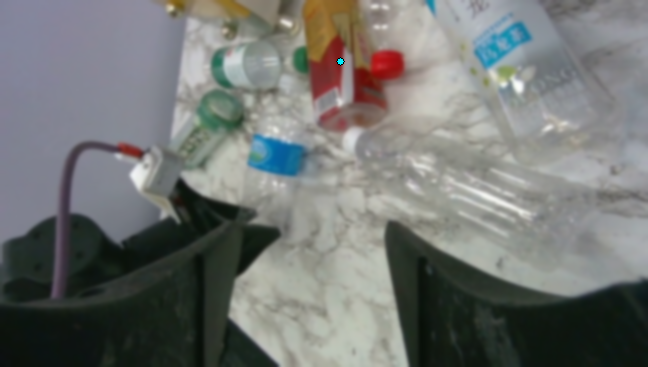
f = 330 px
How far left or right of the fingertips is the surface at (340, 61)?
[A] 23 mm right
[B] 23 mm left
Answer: A
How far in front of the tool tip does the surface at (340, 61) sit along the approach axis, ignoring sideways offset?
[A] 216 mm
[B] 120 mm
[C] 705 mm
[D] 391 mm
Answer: A
